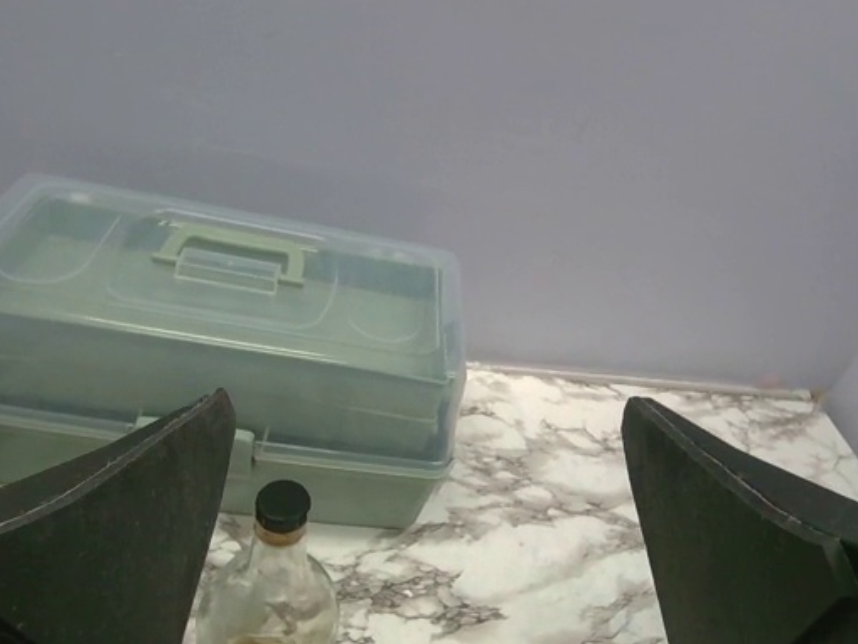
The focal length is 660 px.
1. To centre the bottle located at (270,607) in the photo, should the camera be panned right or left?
left
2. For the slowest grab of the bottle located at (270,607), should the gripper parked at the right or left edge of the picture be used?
right
